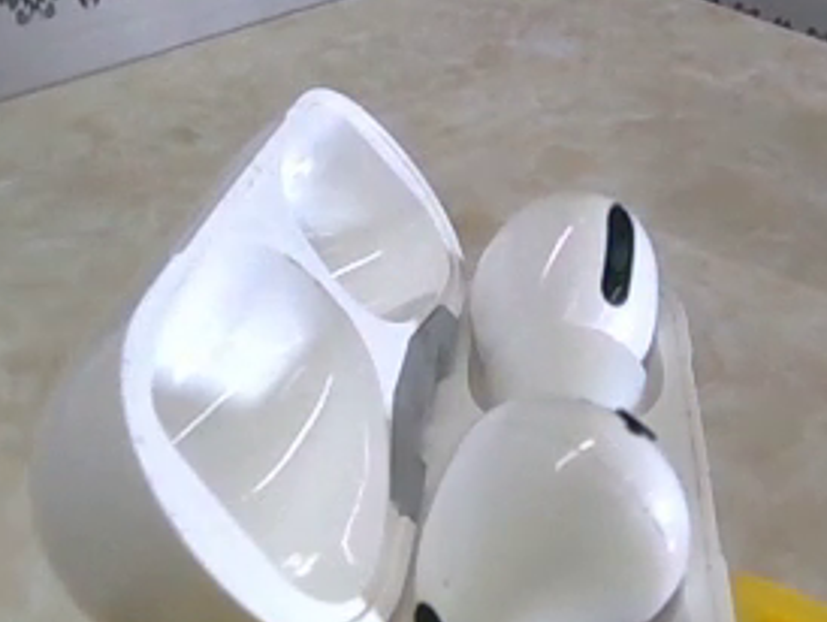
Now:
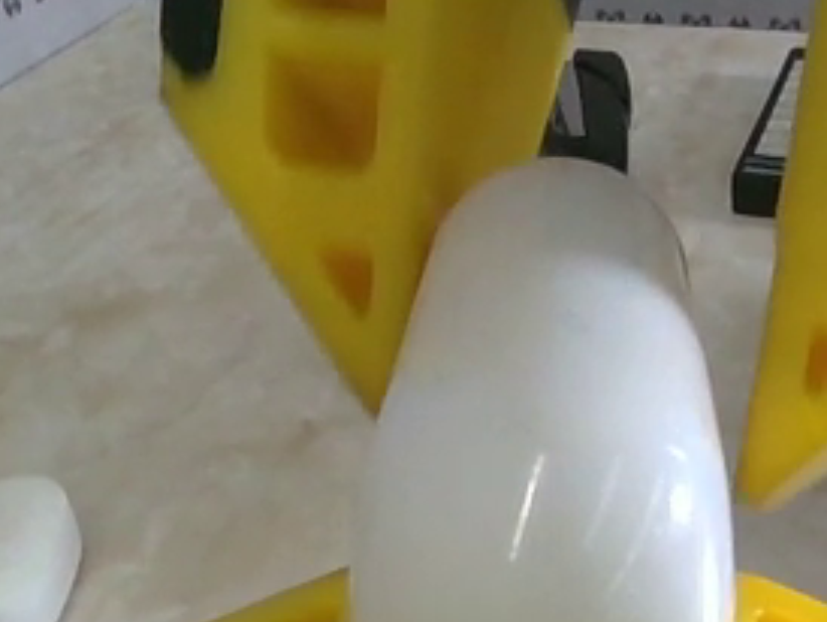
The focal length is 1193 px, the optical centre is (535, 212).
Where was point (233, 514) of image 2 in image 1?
hidden
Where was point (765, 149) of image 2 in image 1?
out of view
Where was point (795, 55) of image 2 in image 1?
out of view
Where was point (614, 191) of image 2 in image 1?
moved
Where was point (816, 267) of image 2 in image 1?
moved
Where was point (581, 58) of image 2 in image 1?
out of view
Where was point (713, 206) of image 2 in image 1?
out of view
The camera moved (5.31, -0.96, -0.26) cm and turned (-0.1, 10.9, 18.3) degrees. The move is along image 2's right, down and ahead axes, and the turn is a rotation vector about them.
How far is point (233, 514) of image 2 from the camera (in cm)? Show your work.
In image 1: hidden, so can't triangulate
Estimated depth ≈ 38.1 cm
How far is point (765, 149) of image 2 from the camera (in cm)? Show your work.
In image 1: out of view, so can't triangulate
Estimated depth ≈ 52.5 cm
